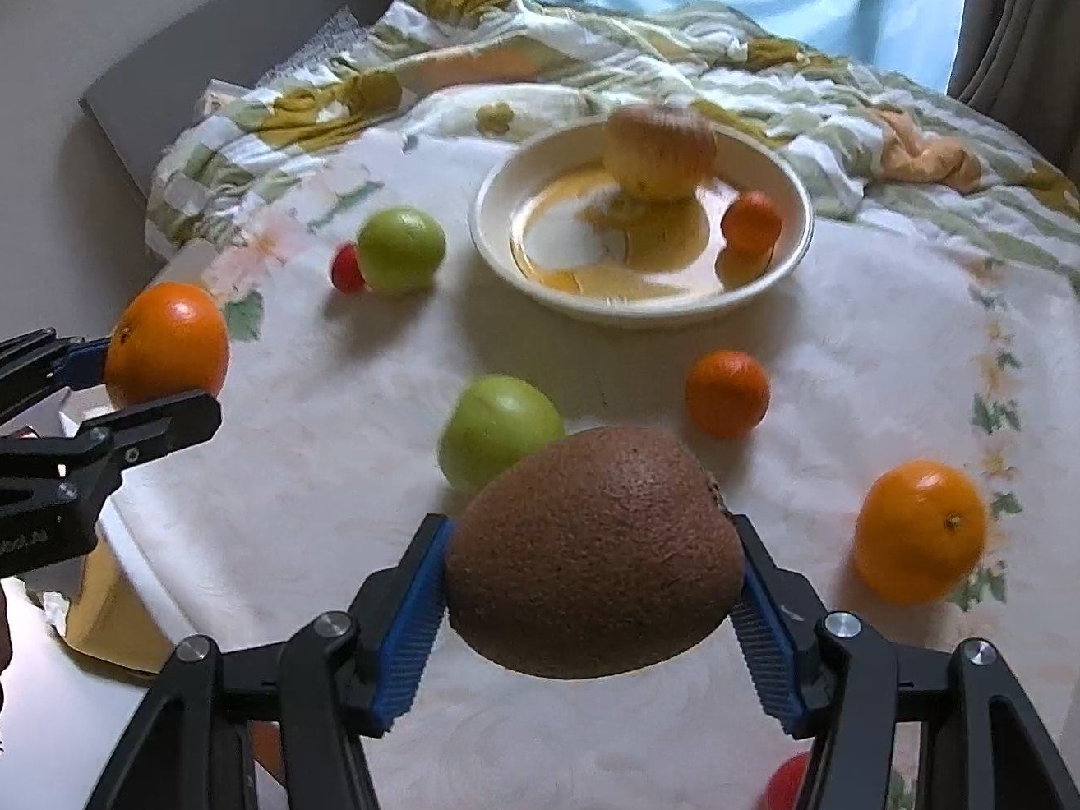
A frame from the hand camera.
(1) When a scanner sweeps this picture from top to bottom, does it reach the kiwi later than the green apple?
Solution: Yes
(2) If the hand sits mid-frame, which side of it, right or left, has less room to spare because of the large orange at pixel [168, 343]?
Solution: Left
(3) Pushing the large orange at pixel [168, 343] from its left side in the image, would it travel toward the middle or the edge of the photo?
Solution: The middle
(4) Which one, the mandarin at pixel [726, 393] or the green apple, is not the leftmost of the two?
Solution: The mandarin
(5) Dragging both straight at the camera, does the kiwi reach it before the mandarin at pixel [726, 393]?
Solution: Yes
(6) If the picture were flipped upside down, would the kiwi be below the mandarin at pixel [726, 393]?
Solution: No
